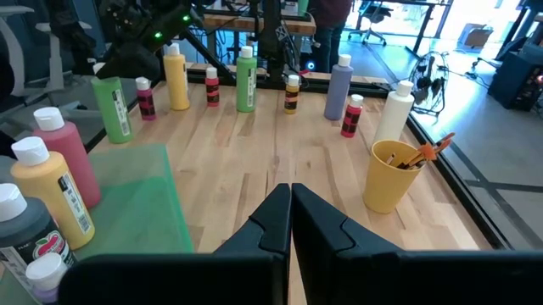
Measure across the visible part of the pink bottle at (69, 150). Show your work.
Physical span ≈ 15.8 cm
Edge pixels: (39, 109), (100, 193)
Span in the image = √((100 - 39)² + (193 - 109)²) = 104 px
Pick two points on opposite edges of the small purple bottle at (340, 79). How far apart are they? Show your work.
Physical span ≈ 16.6 cm
Edge pixels: (331, 120), (346, 54)
Span in the image = √((346 - 331)² + (120 - 54)²) = 68 px
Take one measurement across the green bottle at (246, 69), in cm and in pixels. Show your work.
Physical span ≈ 16.4 cm
Edge pixels: (246, 46), (246, 112)
Span in the image = 112 - 46 = 66 px
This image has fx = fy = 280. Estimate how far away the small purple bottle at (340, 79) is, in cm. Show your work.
Distance = focal length · physical span / span in the image = 280 · 16.6 / 68 = 68.4 cm
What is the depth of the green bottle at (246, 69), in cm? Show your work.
Distance = focal length · physical span / span in the image = 280 · 16.4 / 66 = 69.6 cm
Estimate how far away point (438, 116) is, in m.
2.646
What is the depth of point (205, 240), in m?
0.404
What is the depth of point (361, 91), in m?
0.866
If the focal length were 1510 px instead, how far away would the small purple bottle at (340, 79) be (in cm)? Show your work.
Distance = focal length · physical span / span in the image = 1510 · 16.6 / 68 = 368.6 cm
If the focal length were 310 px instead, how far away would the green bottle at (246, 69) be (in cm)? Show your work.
Distance = focal length · physical span / span in the image = 310 · 16.4 / 66 = 77.0 cm
